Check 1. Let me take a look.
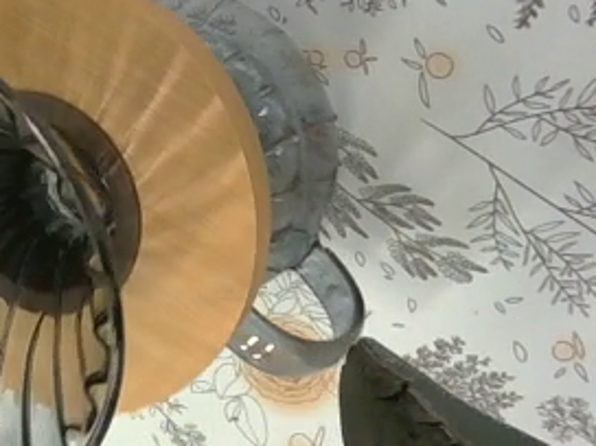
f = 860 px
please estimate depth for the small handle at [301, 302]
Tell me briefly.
Roughly 328 mm from the viewpoint.
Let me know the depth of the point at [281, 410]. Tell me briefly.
Approximately 346 mm.
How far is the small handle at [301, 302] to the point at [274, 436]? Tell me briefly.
Straight line: 63 mm.
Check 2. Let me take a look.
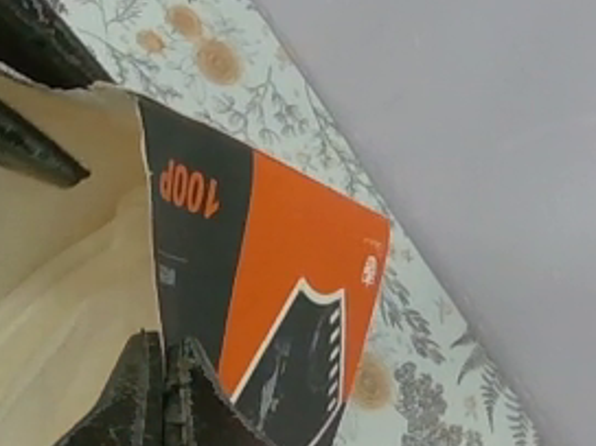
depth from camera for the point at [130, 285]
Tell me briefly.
The point at [130, 285] sits about 164 mm away.
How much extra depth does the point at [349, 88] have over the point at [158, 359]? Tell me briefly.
That's about 547 mm.
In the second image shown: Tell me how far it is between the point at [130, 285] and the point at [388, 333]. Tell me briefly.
Just about 489 mm.
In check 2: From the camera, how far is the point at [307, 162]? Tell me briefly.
The depth is 662 mm.
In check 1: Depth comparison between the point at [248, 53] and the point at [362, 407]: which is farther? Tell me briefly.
The point at [248, 53], I'd say.
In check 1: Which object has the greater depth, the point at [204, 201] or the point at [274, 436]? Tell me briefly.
It would be the point at [274, 436].
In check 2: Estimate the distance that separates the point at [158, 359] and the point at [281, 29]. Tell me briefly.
I'd say 594 mm.
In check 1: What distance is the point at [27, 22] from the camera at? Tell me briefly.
About 200 mm.
